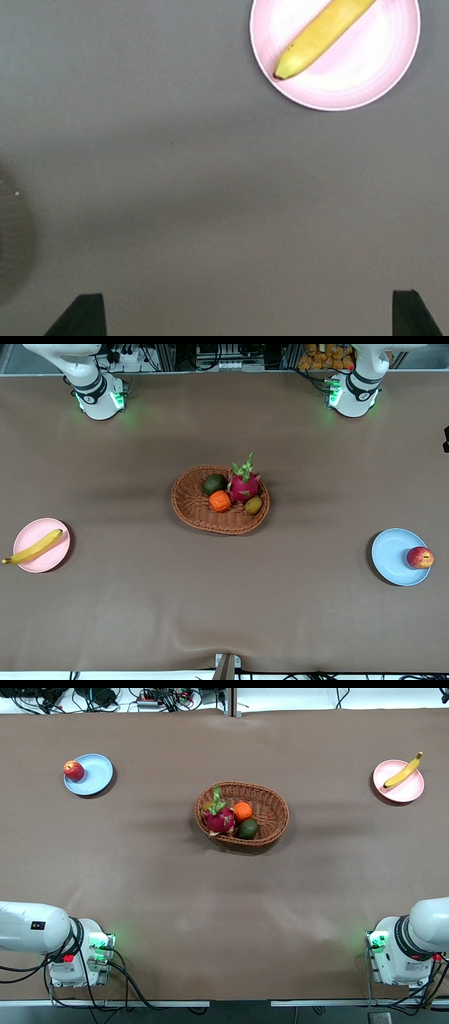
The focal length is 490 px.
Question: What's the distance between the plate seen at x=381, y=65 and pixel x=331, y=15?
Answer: 0.09 m

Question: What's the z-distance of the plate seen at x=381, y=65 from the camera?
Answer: 0.56 m or so.

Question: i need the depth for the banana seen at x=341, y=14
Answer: I'd estimate 0.51 m.

